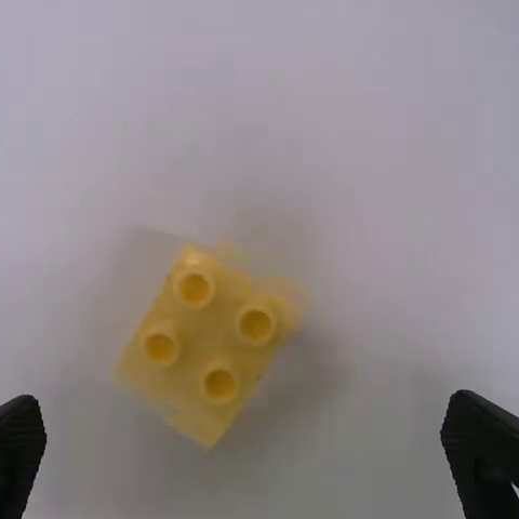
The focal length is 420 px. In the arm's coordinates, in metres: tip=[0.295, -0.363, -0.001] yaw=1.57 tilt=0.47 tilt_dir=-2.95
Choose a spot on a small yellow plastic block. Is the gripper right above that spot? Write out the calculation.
Small yellow plastic block: at (210, 334)
Spot straight below the gripper: (247, 408)
Gap right in the image: about -0.009 m
Gap up in the image: about 0.018 m
Image right, in the arm's axes = (cos(yaw), sin(yaw)) = (cos(1.57), sin(1.57)) = (0.001, 1.000)
Image up, in the arm's axes = (-sin(yaw), cos(yaw)) = (-1.000, 0.001)
Move = gap right * image right + gap up * image up = -0.009 * (0.001, 1.000) + 0.018 * (-1.000, 0.001) = (-0.018, -0.009) m
Target = tip + move = (0.295, -0.363) + (-0.018, -0.009) = (0.277, -0.372) m
Length of the move = sqrt((-0.018)^2 + (-0.009)^2) = 0.02012 m
Lined up (within 0.02 m)? 0.02012 >= 0.02, so no
